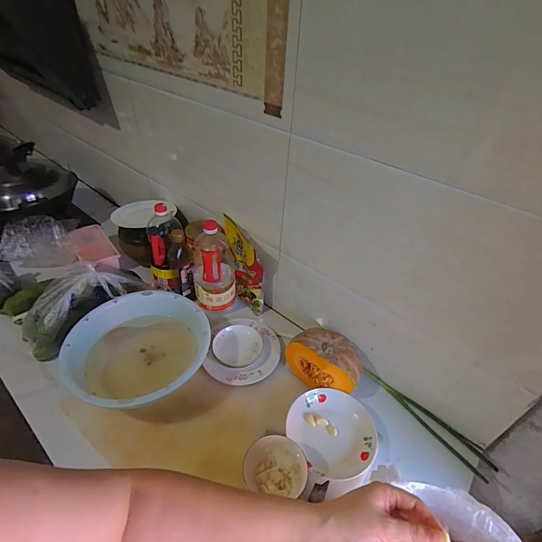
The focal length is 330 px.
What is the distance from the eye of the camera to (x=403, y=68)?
1.544 feet

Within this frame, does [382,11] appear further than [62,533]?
Yes

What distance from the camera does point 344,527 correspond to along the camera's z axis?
0.335 meters

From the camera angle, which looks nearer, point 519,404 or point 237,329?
point 519,404

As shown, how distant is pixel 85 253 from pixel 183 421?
63.4 cm

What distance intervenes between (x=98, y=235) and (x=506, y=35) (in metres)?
1.108

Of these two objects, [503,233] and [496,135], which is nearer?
[496,135]

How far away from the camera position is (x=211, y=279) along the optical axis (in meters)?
0.888

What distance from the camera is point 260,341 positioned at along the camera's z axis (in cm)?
85.2

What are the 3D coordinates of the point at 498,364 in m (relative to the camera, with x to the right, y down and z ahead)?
(0.419, 0.172, 0.615)

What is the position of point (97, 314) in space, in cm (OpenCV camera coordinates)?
(-41.2, 10.2, 79.1)

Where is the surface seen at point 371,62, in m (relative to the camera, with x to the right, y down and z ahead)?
(0.151, -0.312, 0.501)

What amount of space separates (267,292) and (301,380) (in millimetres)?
272

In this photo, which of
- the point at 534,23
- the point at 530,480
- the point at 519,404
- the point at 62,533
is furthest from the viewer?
the point at 530,480

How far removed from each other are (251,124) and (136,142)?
0.753 meters

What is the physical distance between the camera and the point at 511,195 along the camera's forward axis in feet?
1.570

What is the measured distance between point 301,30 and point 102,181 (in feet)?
3.258

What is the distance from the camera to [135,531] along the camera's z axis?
0.324m

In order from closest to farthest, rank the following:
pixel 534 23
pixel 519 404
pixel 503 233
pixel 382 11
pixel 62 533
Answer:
pixel 62 533 < pixel 534 23 < pixel 382 11 < pixel 503 233 < pixel 519 404

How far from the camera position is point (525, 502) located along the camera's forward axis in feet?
2.445

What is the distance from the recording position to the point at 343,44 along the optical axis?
531 millimetres

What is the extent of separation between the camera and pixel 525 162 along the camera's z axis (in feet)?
1.475

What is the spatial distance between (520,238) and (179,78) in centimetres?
75.7
